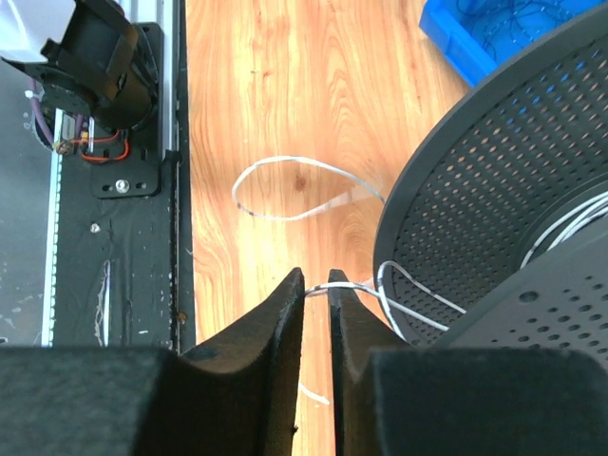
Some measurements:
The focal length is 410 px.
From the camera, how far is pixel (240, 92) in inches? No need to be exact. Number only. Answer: 18
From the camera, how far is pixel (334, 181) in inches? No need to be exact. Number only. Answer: 17
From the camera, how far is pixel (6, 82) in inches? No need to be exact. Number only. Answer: 19
